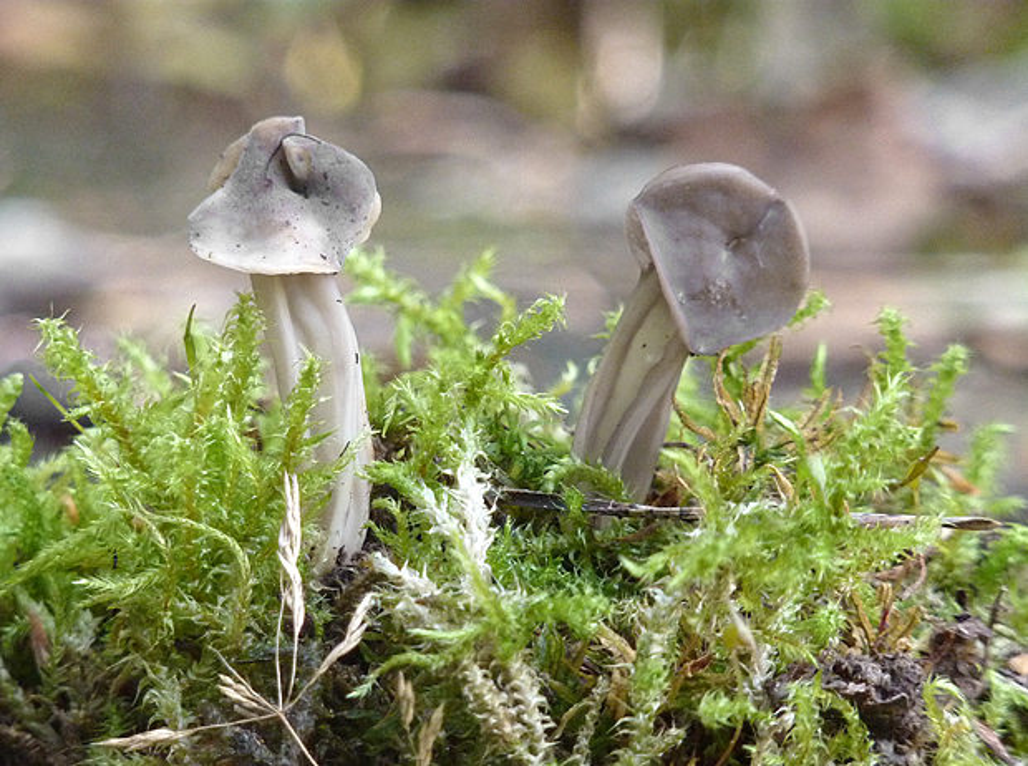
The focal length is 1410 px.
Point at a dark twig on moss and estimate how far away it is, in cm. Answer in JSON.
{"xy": [695, 513], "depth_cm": 15.5}
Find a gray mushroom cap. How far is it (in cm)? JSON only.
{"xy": [284, 204], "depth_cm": 14.7}
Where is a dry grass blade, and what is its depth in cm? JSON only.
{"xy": [347, 640], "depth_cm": 13.6}
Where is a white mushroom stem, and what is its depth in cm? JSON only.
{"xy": [337, 393], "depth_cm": 15.6}
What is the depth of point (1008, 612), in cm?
17.3
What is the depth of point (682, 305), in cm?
15.1
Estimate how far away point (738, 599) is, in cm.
14.4
